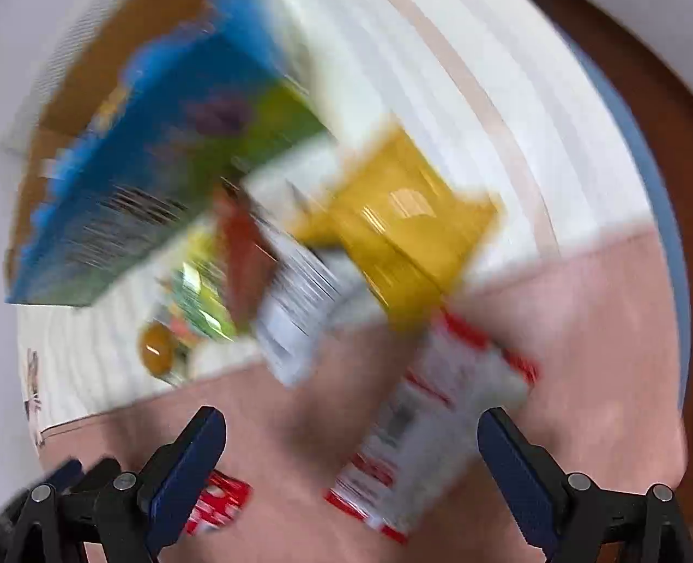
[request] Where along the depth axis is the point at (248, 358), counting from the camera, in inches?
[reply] About 8.0 in.
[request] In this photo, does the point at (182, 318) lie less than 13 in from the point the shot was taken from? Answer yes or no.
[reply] Yes.
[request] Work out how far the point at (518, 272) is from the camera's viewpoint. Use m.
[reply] About 0.144 m.
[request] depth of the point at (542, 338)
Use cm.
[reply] About 13.9 cm.
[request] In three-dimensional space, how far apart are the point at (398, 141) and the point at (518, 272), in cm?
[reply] About 8.8 cm.
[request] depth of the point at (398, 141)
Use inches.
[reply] About 6.4 in.
